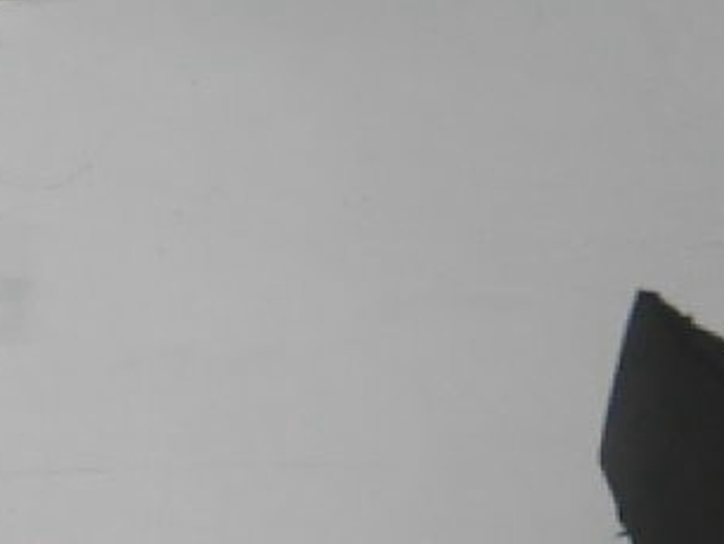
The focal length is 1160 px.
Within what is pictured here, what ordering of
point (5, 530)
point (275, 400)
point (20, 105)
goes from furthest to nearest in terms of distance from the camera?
point (20, 105)
point (275, 400)
point (5, 530)

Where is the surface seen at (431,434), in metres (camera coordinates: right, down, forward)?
(0.021, 0.049, 0.369)

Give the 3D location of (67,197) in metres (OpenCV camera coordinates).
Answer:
(-0.099, -0.024, 0.384)

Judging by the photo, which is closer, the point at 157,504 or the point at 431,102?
the point at 157,504

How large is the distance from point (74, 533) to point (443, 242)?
149 mm

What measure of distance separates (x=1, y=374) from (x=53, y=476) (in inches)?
1.43

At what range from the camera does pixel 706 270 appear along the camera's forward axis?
39.8 centimetres

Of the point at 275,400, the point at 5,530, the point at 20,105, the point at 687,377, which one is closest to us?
the point at 687,377

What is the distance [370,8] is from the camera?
425 mm

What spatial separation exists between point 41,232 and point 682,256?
0.211m

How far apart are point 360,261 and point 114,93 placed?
0.106 m

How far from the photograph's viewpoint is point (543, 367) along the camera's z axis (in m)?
0.381

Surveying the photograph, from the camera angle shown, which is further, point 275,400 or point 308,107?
point 308,107

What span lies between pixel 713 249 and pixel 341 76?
13.5cm

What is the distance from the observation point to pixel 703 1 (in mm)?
440

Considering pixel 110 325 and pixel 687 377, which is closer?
pixel 687 377

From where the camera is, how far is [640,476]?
0.340 ft

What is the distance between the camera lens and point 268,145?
0.399 m

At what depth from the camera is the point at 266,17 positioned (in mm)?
418

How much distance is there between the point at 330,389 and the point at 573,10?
6.72 inches

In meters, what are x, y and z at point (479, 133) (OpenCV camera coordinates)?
(0.041, -0.048, 0.410)

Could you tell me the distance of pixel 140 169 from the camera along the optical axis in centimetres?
39.1

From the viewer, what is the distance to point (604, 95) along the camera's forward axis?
42.0cm
